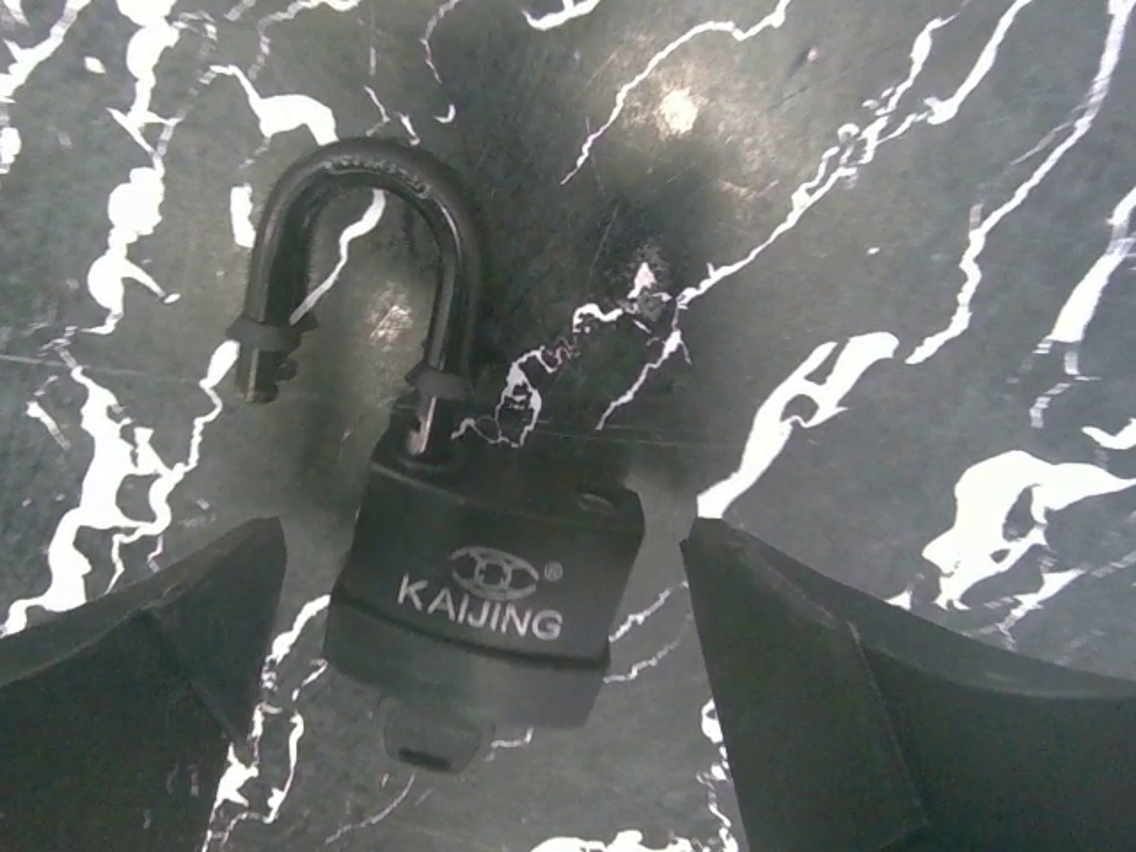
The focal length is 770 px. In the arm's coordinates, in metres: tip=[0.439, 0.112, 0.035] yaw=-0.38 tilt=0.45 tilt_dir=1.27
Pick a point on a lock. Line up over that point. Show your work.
Lock: at (496, 536)
Where the gripper would land: (485, 532)
Gap right in the image ~ 0.002 m
Gap up in the image ~ 0.005 m
Image right, in the arm's axes = (cos(yaw), sin(yaw)) = (cos(-0.38), sin(-0.38)) = (0.929, -0.371)
Image up, in the arm's axes = (-sin(yaw), cos(yaw)) = (0.371, 0.929)
Move = gap right * image right + gap up * image up = 0.002 * (0.929, -0.371) + 0.005 * (0.371, 0.929) = (0.004, 0.004) m
Target = tip + move = (0.439, 0.112) + (0.004, 0.004) = (0.443, 0.116) m
Distance to move = sqrt(0.004**2 + 0.004**2) = 0.006 m
Lined up before moving (within 0.02 m)? 0.006 < 0.02, so yes
